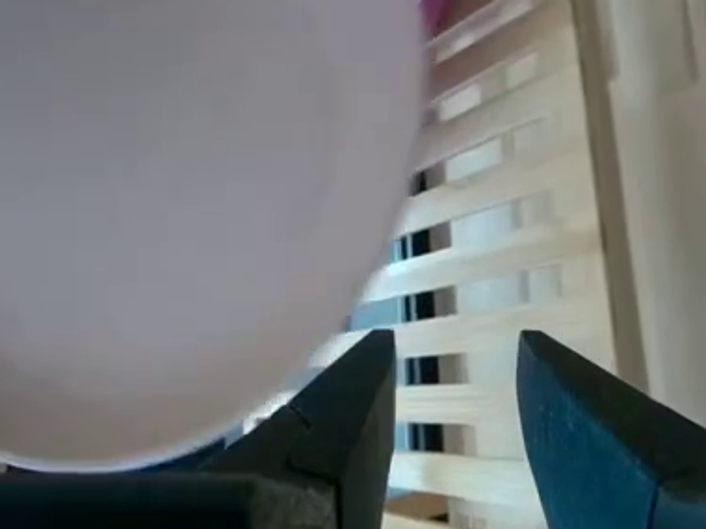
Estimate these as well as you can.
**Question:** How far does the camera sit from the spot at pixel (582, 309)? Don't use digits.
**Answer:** nineteen centimetres

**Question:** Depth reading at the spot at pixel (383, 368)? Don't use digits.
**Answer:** nine centimetres

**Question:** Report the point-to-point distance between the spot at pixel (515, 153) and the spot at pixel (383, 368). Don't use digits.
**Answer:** fifteen centimetres

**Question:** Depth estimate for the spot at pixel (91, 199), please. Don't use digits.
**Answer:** eighteen centimetres

